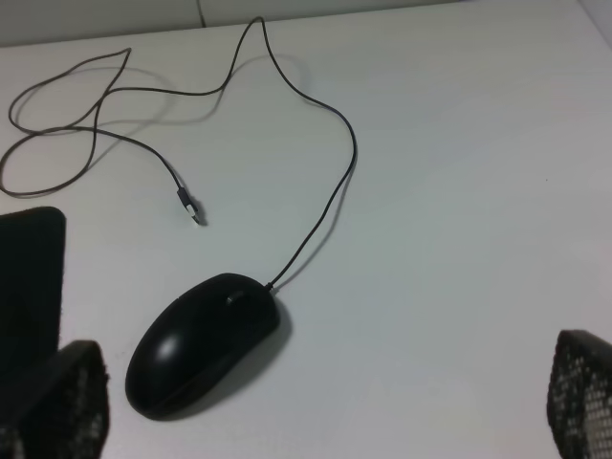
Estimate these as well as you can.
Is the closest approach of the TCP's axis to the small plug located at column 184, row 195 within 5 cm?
no

